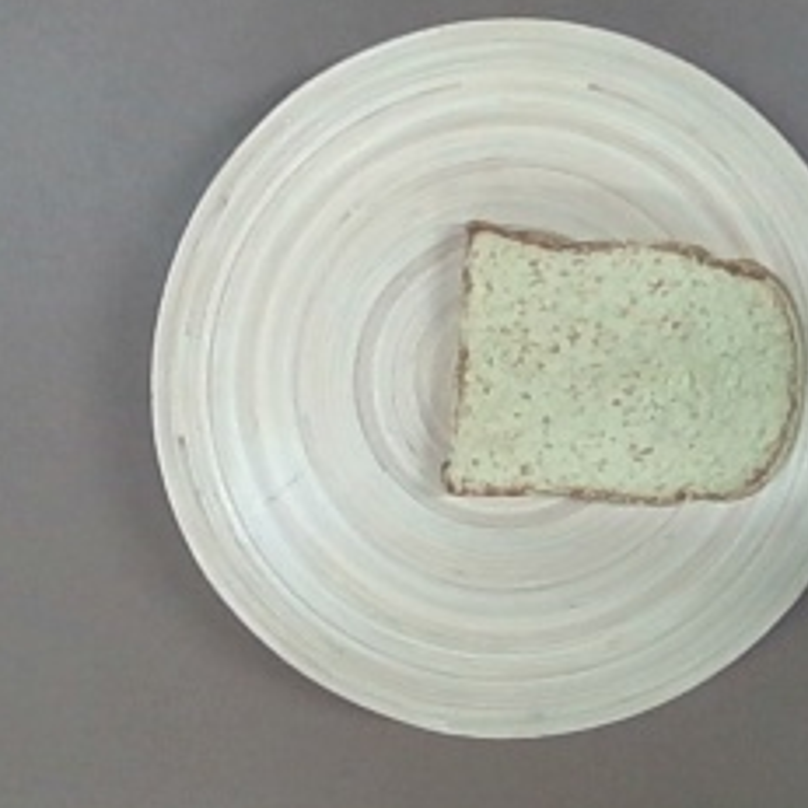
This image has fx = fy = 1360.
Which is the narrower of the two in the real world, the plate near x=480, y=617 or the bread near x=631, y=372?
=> The bread.
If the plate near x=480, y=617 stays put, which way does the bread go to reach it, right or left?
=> Left.
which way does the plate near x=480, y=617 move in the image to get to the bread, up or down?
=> Up.
